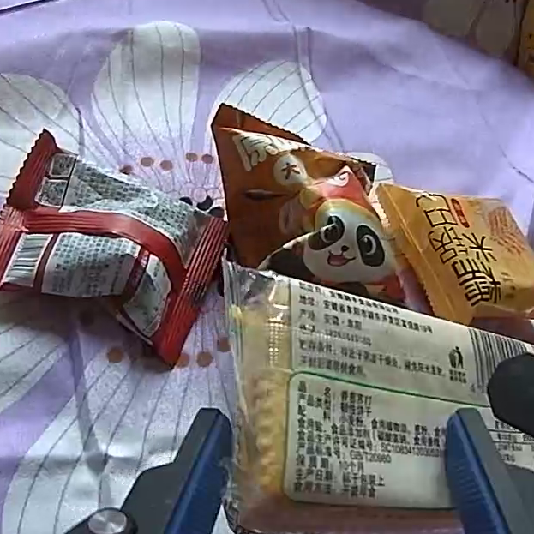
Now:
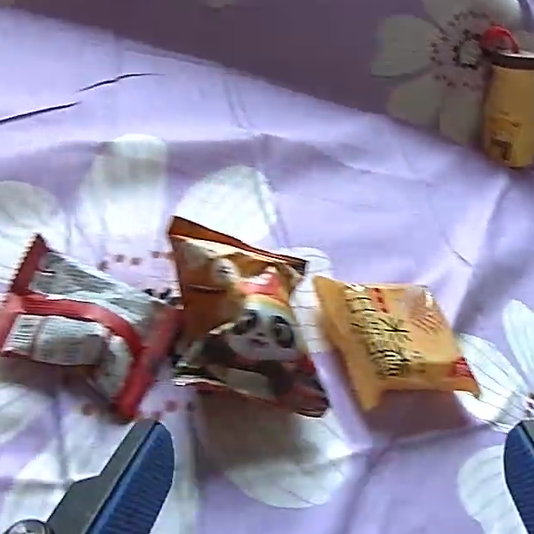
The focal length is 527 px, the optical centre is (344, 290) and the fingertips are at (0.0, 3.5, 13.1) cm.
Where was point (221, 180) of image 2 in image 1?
[262, 75]
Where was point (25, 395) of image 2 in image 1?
[31, 341]
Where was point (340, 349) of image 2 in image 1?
[415, 270]
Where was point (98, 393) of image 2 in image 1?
[129, 331]
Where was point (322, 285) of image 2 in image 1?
[392, 194]
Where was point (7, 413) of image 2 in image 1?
[8, 367]
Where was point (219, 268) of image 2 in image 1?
[283, 166]
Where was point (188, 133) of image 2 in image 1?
[220, 23]
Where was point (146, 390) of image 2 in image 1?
[190, 325]
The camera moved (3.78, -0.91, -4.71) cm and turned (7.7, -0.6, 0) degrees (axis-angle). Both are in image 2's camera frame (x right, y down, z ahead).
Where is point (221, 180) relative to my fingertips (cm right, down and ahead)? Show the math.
Same point in image 1: (262, 75)
Lens distortion: large, but it mostly cancels out here
Without the rotation = (262, 75) rotated by (-7.7, 0.6, 0) degrees = (271, 154)
Disparity in x = 271 - 221 = 50 px
Pixels from centre = 271 - 344 = -73 px
Depth = (focal length * move right - pixels from centre * move ahead) / disparity = (527 * 3.78 - (-73) * (-4.71)) / 50 = (1992.06 - 343.83) / 50 = 1648.23 / 50 = 33.0 cm
Right of the camera ~ -8.0 cm
Down from the camera ~ -7.2 cm
Offset = (right, down, depth) - fingertips = (-8.0, -7.2, 33.0) - (0.0, 3.5, 13.1) = (-8.0, -10.7, 19.9) cm
Is that point where the fingertips would close? no
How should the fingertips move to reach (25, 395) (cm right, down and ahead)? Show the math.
Same point in image 1: (31, 341)
Lens distortion: too large to triangulate
Depth by eye ~ 19.0 cm
Right of the camera ~ -13.5 cm
Down from the camera ~ 4.4 cm
Offset = (right, down, depth) - fingertips = (-13.5, 4.4, 19.0) - (0.0, 3.5, 13.1) = (-13.5, 0.9, 5.9) cm
Is that point where the fingertips would close? no
